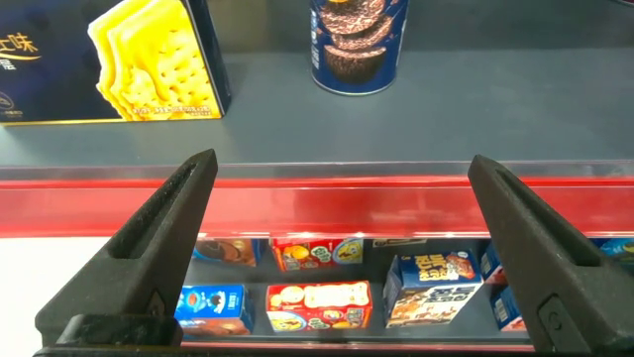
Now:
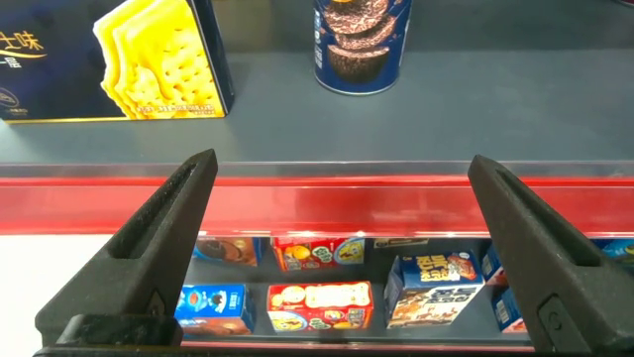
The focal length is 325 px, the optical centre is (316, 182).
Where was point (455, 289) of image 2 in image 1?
[453, 288]
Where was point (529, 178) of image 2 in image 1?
[528, 177]
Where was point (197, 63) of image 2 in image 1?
[193, 65]
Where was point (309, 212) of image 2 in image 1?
[308, 213]
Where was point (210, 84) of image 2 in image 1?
[206, 85]
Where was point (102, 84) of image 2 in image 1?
[98, 86]
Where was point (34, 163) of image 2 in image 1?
[29, 165]
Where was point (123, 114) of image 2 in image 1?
[119, 116]
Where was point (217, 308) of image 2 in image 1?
[216, 309]
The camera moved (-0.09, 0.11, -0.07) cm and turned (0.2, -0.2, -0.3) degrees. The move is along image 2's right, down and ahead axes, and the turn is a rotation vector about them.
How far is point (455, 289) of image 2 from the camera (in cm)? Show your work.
In image 1: (453, 288)
Lens distortion: small
With the camera's turn undone = (453, 288) rotated by (-0.2, 0.2, 0.3) degrees = (454, 290)
Disparity in x = 454 - 455 = -1 px, too small to triangulate
Depth ≈ 39.7 cm
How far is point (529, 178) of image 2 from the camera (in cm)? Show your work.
In image 1: (528, 177)
Lens distortion: small
With the camera's turn undone = (528, 177) rotated by (-0.2, 0.2, 0.3) degrees = (530, 179)
Disparity in x = 530 - 529 = 1 px, too small to triangulate
Depth ≈ 18.9 cm
